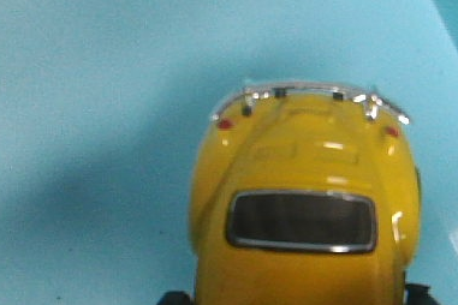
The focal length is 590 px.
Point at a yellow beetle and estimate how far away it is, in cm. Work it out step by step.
Position in the image: (307, 193)
Edges: (195, 294), (402, 298)
Size in the image = √((402 − 195)² + (298 − 294)²) = 207 px
Actual size ≈ 3.9 cm
Distance from the camera = focal length × actual size / size in the image = 590 × 3.9 / 207 = 11.1 cm
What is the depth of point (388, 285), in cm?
10.9
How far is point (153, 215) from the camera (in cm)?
18.1
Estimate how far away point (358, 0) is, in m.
0.192
